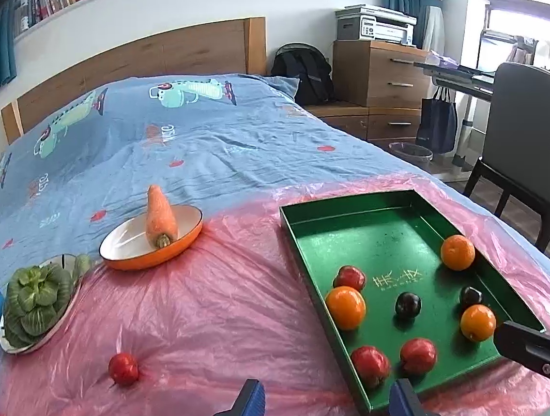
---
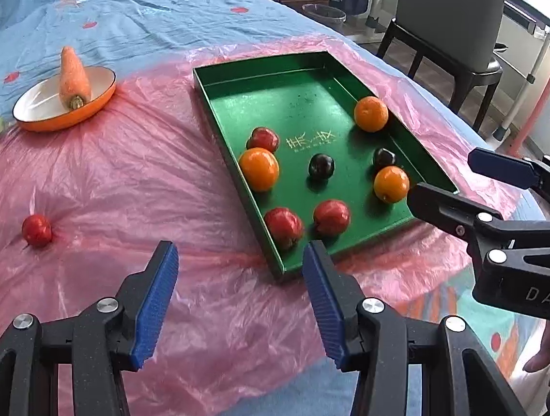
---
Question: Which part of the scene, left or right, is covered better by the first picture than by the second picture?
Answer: left

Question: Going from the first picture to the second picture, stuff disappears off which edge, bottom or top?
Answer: top

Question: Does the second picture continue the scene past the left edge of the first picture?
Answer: no

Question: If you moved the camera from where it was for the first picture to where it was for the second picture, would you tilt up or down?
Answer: down

